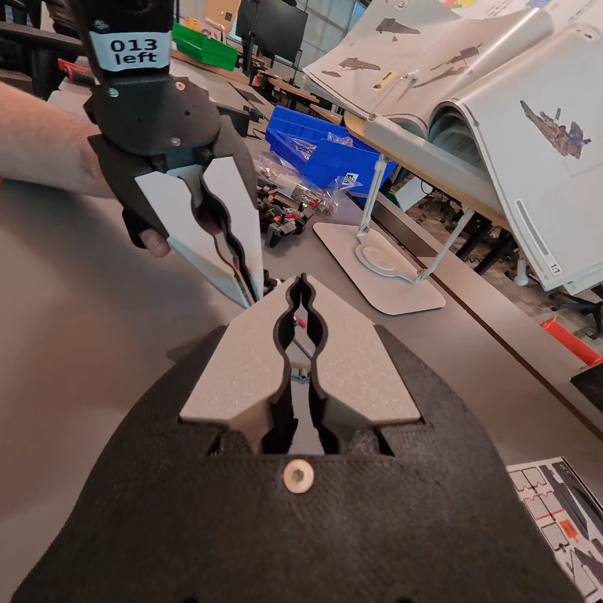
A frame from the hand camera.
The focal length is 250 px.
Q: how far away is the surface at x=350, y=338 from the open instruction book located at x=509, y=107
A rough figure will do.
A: 12 inches.
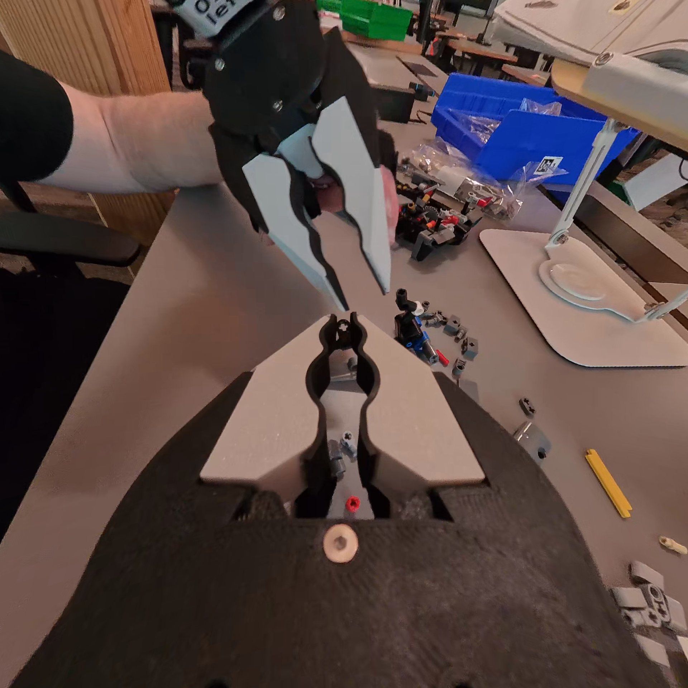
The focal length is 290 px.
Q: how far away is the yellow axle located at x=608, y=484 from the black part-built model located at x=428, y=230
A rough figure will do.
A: 11 inches.
